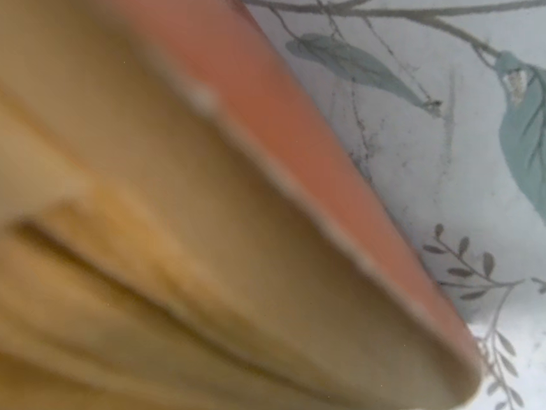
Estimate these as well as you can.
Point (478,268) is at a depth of 4.3 in.
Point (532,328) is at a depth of 4.2 in.
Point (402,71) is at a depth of 4.2 in.
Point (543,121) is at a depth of 3.8 in.
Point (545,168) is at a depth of 3.9 in.
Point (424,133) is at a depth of 4.2 in.
